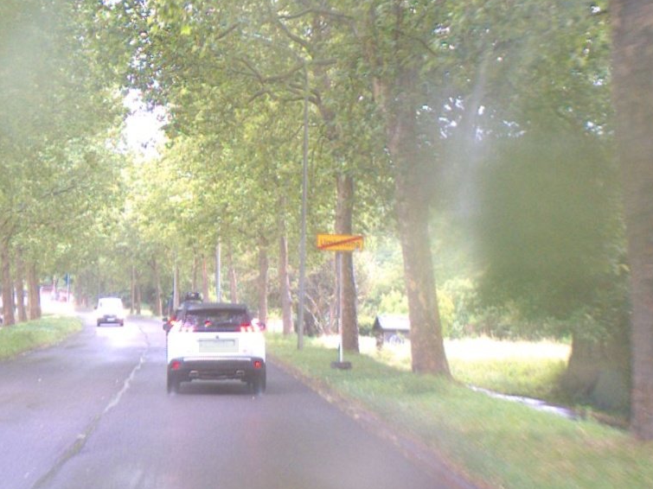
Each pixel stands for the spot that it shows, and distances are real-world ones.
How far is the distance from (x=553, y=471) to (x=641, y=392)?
8.92 ft

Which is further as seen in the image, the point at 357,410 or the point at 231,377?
the point at 231,377

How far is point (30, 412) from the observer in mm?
19740

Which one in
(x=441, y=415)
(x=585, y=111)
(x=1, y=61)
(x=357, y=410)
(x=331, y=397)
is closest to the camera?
(x=441, y=415)

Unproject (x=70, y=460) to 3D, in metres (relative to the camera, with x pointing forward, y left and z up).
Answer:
(13.87, 2.57, -2.07)

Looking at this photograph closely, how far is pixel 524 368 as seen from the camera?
52900mm

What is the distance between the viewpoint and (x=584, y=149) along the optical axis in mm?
25621

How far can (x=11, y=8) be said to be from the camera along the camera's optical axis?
116 feet

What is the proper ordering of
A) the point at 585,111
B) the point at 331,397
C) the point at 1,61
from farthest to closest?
the point at 1,61 → the point at 585,111 → the point at 331,397

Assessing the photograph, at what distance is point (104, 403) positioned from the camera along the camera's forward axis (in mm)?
21655

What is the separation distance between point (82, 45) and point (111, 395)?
38.9ft

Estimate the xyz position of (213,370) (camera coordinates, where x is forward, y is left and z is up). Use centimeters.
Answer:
(2349, 191, -203)

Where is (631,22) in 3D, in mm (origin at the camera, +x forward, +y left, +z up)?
(14792, -3164, 2198)

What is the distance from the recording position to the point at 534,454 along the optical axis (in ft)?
42.2

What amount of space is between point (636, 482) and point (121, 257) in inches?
545

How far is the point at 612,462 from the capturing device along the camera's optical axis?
39.9 feet

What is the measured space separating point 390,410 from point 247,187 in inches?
1583

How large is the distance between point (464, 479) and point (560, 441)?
1.83 m

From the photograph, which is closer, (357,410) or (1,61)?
(357,410)

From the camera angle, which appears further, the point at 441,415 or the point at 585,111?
the point at 585,111

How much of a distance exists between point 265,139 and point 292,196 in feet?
7.87

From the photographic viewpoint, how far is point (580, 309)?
121 ft

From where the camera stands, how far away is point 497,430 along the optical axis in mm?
15008
